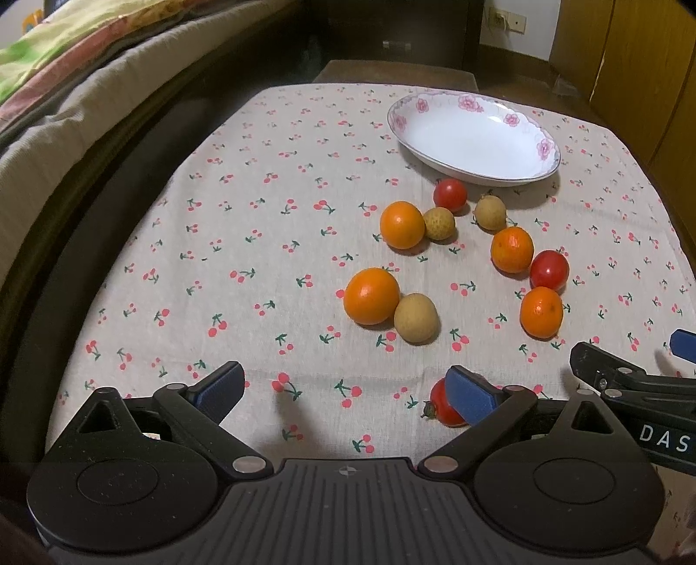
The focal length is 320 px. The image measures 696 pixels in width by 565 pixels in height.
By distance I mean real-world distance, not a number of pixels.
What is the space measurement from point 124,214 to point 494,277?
1.125ft

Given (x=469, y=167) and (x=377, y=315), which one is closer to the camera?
(x=377, y=315)

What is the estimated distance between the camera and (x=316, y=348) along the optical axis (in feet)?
0.66

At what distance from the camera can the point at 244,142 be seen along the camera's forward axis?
0.34m

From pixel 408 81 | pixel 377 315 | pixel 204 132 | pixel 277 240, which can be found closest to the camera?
pixel 377 315

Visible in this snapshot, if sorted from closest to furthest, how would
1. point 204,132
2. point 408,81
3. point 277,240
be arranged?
1. point 277,240
2. point 204,132
3. point 408,81

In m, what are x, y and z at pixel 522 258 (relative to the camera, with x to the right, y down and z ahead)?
(0.125, -0.025, 0.207)

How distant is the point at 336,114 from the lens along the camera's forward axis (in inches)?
14.52

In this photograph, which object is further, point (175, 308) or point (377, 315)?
point (175, 308)

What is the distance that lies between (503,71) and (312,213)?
58.07 inches

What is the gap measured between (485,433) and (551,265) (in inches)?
7.13

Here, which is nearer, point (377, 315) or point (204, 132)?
point (377, 315)

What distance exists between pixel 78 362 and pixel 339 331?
21.3 centimetres

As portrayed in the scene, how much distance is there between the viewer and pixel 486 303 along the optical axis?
0.21 metres

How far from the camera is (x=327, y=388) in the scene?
0.19 meters

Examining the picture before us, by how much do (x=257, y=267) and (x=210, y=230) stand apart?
65 mm

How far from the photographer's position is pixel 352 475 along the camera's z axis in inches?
2.20

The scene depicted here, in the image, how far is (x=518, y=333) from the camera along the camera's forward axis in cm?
20.1

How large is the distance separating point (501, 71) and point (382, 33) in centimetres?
68.4

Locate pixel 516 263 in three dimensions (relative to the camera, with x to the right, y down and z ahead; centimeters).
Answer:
(12.2, -2.2, 21.0)

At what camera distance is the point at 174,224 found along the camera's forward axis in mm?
258

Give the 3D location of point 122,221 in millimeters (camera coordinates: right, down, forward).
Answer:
(-223, -72, 262)

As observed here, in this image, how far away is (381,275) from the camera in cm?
19.5
